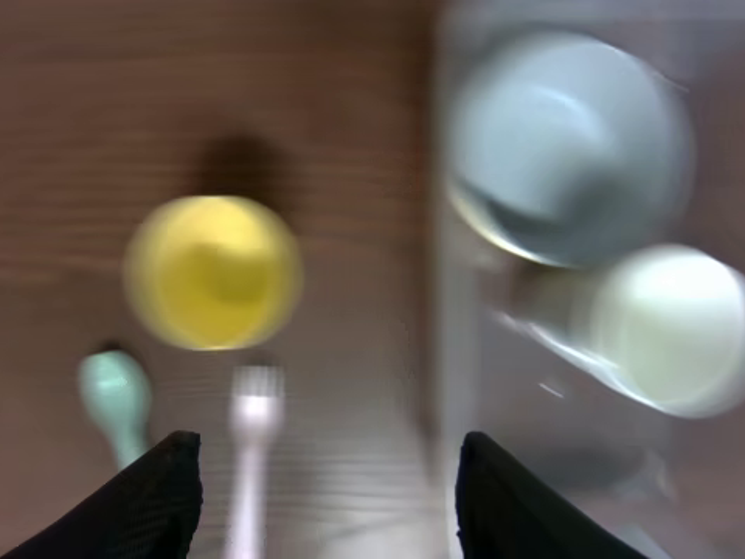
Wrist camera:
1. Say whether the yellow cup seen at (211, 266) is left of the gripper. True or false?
true
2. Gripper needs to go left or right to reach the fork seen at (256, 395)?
Left, I think.
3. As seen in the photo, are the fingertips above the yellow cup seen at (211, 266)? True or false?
False.
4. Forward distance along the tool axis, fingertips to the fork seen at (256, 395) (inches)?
Approx. 7.9 inches.
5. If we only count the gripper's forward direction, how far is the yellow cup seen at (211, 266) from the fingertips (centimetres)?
Something like 17.4 centimetres.
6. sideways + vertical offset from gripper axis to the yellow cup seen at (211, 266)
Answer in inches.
It's 2.3 inches left and 1.6 inches down in the gripper's frame.
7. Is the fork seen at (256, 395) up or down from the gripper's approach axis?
For pointing at the fork seen at (256, 395), the required vertical shift in gripper coordinates is down.
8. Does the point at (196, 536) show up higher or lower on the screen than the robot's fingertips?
The point at (196, 536) is lower in the camera image.
